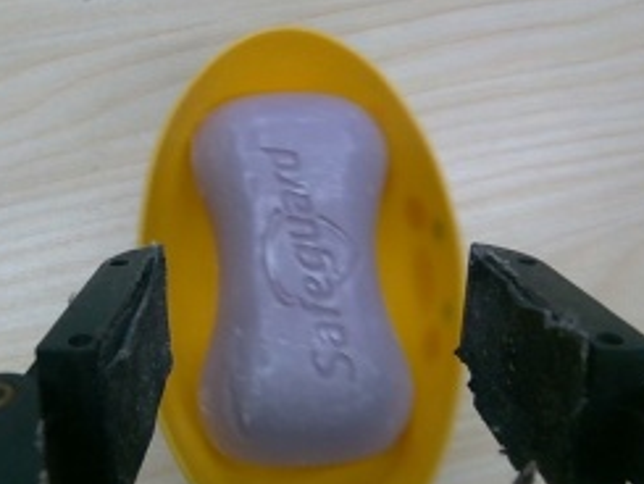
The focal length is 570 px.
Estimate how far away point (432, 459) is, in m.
0.131
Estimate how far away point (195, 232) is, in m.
0.146
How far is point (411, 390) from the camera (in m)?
0.133
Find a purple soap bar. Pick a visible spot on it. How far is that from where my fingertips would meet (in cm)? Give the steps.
Where the fingertips would meet: pixel (319, 282), depth ≈ 11.4 cm
Purple soap bar: pixel (306, 390), depth ≈ 12.2 cm
Ahead = object depth − fingertip depth = 12.2 − 11.4 = 0.8 cm
Right of the fingertips ≈ -0.2 cm
Down from the fingertips ≈ 2.4 cm
Straight-line distance = √(ahead² + right² + down²) = √(0.8² + (-0.2)² + 2.4²) = 2.5 cm
